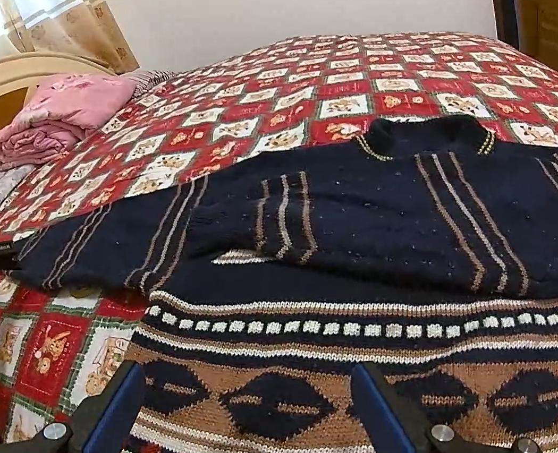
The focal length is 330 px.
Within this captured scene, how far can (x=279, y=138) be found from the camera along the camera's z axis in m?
0.46

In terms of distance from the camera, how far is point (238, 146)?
475 mm

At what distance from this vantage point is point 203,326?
20.8 cm

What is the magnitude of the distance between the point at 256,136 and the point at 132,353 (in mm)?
378

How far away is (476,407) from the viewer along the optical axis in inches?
4.78

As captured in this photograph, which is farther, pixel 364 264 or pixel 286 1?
pixel 286 1

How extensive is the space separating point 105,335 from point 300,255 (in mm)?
174

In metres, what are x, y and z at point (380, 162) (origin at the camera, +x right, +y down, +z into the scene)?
(0.098, -0.063, 0.303)

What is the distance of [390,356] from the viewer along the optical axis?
164mm

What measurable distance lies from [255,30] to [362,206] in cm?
203.3

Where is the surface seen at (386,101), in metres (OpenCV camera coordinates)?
(0.167, -0.198, 0.464)

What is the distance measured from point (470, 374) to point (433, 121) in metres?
0.30

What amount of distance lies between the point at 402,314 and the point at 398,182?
13.4 centimetres

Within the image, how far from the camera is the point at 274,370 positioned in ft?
0.56

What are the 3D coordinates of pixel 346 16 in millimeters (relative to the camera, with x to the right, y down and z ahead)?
(458, -1368, 1759)

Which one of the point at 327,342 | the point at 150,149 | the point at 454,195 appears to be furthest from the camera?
the point at 150,149

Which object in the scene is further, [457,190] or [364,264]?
[457,190]

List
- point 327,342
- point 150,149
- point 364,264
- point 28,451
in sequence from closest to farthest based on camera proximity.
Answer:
1. point 28,451
2. point 327,342
3. point 364,264
4. point 150,149

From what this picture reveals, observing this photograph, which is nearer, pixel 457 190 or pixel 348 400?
pixel 348 400

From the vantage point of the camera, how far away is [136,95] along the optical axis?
1298 millimetres

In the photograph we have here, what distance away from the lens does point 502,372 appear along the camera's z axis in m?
0.13

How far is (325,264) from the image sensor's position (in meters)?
0.22

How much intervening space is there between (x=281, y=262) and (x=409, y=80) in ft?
1.61
